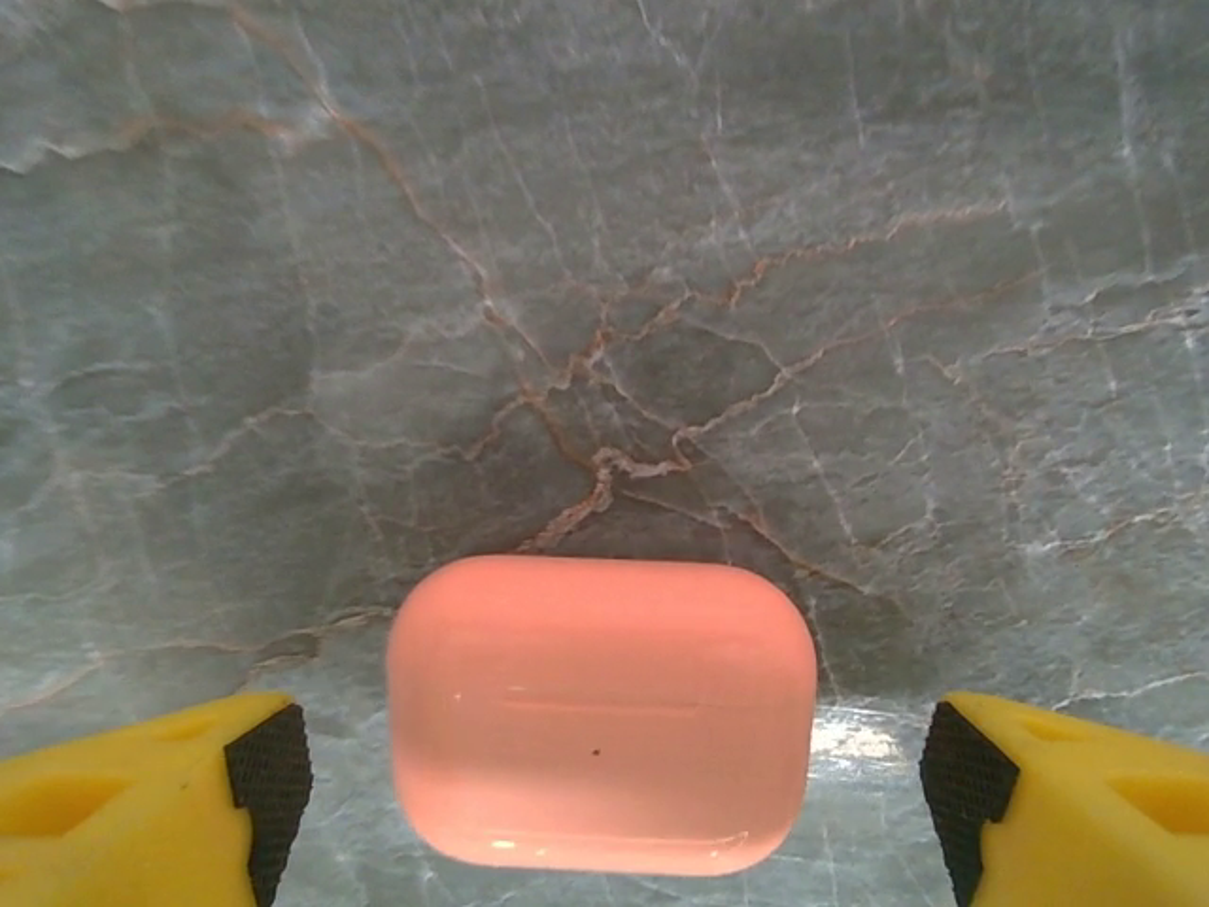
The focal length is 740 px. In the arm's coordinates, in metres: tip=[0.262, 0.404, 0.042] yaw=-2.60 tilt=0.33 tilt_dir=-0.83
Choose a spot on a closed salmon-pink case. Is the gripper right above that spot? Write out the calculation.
Closed salmon-pink case: at (601, 715)
Spot straight below the gripper: (617, 703)
Gap right in the image ≈ -0.002 m
Gap up in the image ≈ -0.001 m
Image right, in the arm's axes = (cos(yaw), sin(yaw)) = (cos(-2.60), sin(-2.60)) = (-0.857, -0.516)
Image up, in the arm's axes = (-sin(yaw), cos(yaw)) = (0.516, -0.857)
Move = gap right × image right + gap up × image up = -0.002 × (-0.857, -0.516) + (-0.001) × (0.516, -0.857) = (0.001, 0.002) m
Target = tip + move = (0.262, 0.404) + (0.001, 0.002) = (0.263, 0.406) m
Distance to move = √(0.001² + 0.002²) = 0.002 m
Lined up (within 0.02 m)? 0.002 < 0.02, so yes
